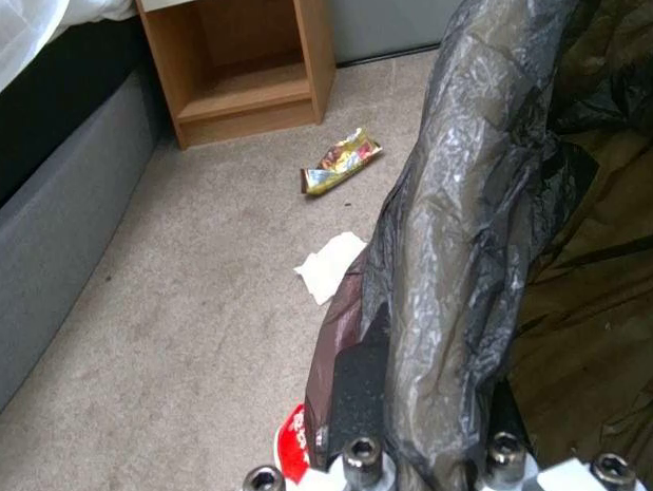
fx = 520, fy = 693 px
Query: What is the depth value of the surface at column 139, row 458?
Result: about 67.1 cm
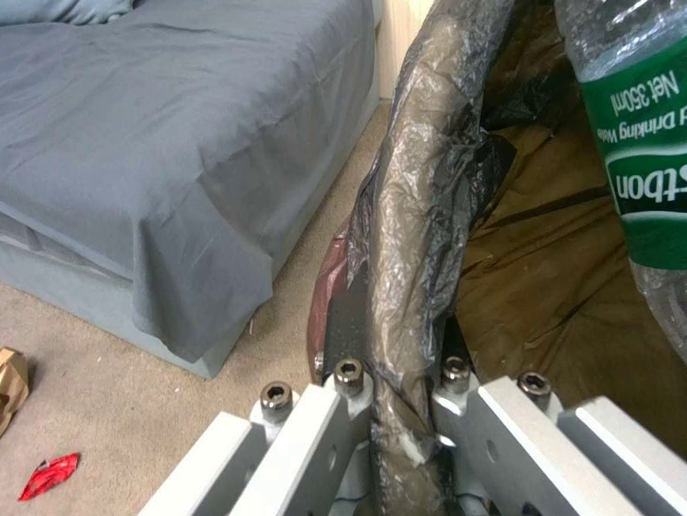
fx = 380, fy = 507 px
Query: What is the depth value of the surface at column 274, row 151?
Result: about 52.9 cm
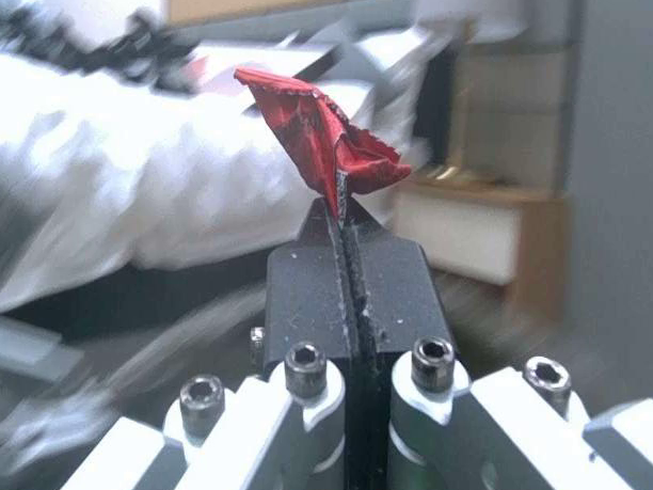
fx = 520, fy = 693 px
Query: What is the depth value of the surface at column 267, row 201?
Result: about 106.9 cm
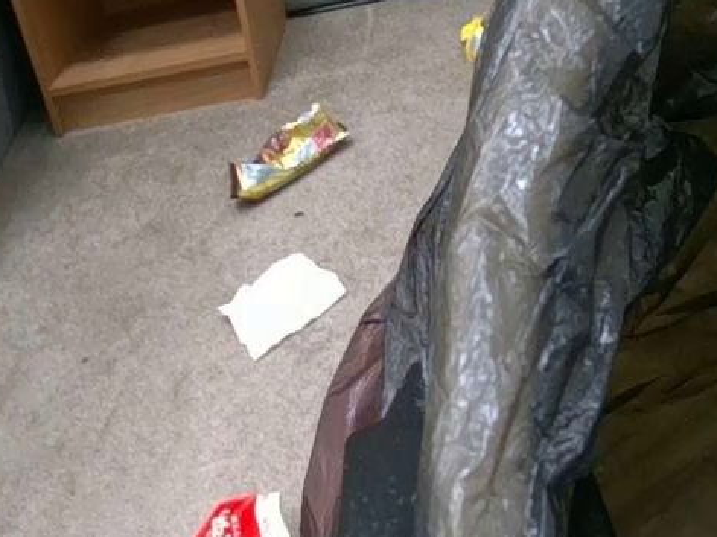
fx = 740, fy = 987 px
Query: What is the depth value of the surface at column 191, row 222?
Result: about 98.8 cm
